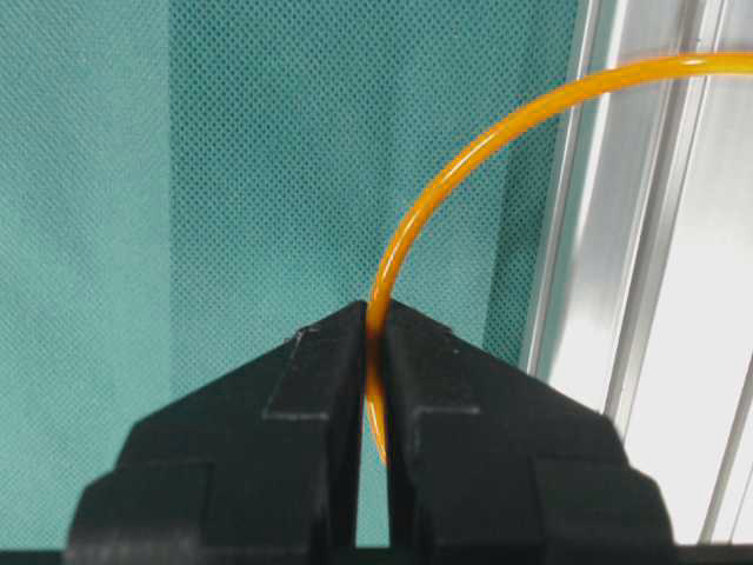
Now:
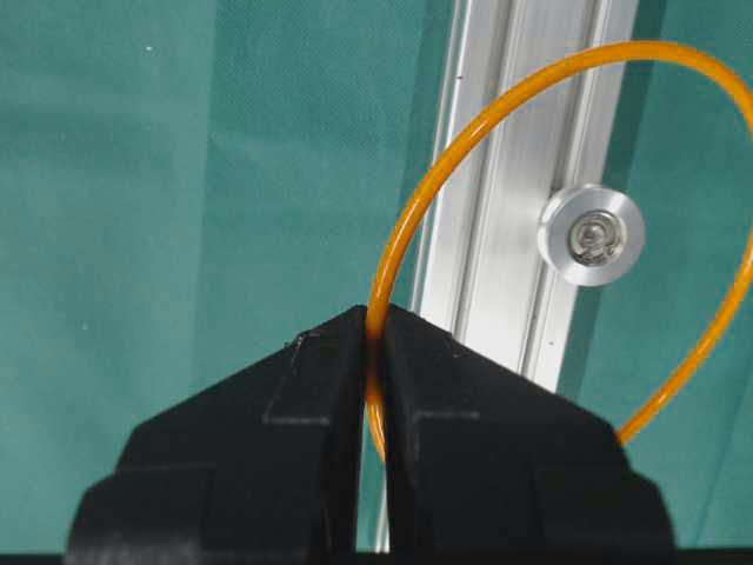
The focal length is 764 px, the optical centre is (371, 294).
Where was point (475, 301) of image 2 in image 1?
[720, 24]
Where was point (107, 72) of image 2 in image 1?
out of view
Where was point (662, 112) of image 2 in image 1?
out of view
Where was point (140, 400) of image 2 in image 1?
[98, 264]
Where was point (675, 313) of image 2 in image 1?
out of view
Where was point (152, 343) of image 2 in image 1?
[110, 158]
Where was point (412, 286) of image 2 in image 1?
[578, 25]
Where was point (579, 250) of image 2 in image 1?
out of view
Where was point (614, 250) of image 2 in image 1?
out of view
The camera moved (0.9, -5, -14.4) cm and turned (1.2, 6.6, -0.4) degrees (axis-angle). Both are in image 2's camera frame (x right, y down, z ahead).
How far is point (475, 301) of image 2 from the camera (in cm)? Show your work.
Match in image 1: (720, 24)
Lens distortion: small
Corrected for the turn = (720, 24) rotated by (-1.2, -6.6, 0.4) degrees = (618, 55)
Parallax in y = 55 − 301 = -246 px
Pixels from centre = 55 − 294 = -239 px
Depth = (focal length × move down − pixels from centre × move ahead) / parallax = (764 × (-5) − (-239) × (-14.4)) / (-246) = (-3820 − 3441.6) / (-246) = -7261.6 / (-246) = 29.5 cm
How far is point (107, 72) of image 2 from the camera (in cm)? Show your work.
Match in image 1: out of view, so can't triangulate
Depth ≈ 28.8 cm
